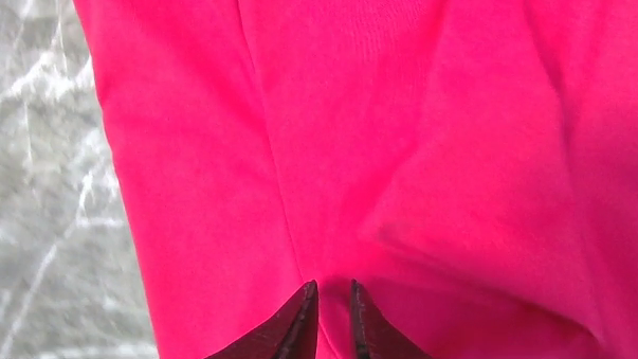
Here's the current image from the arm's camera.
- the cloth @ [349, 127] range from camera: 0.151 metres.
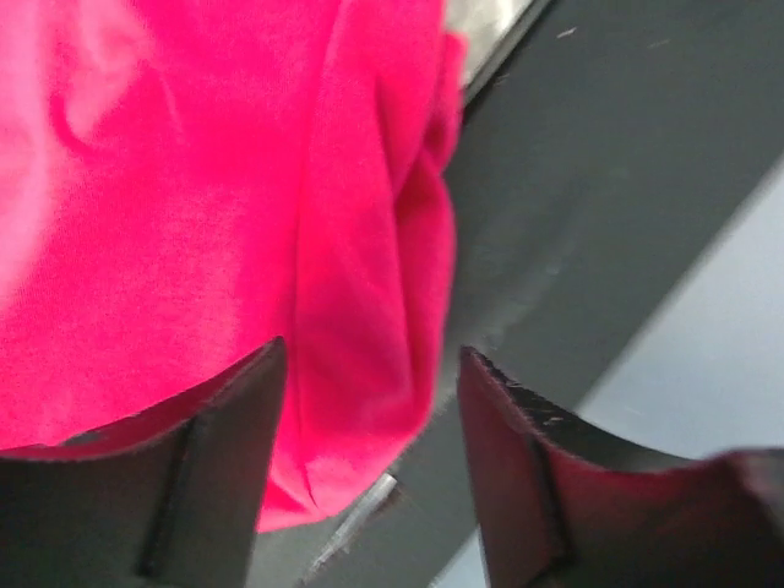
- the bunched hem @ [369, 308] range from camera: 0.150 metres.
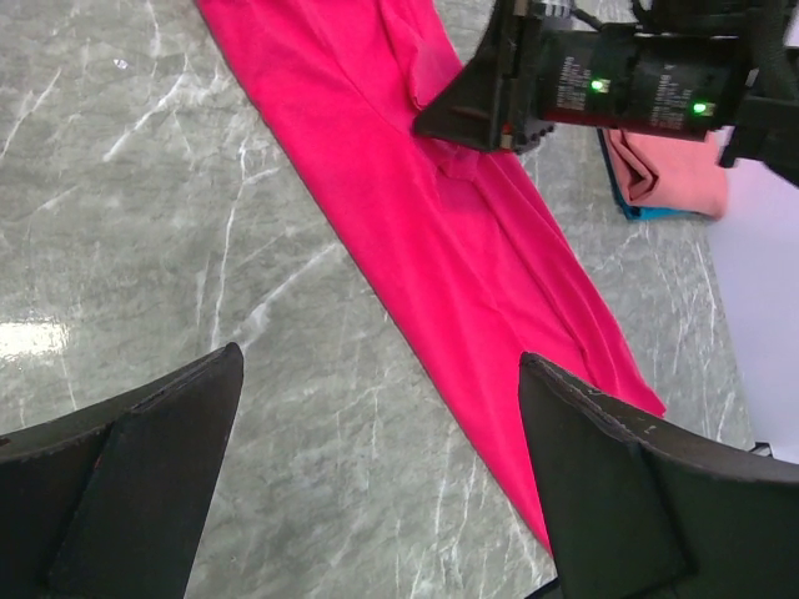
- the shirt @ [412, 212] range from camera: 0.399 metres.
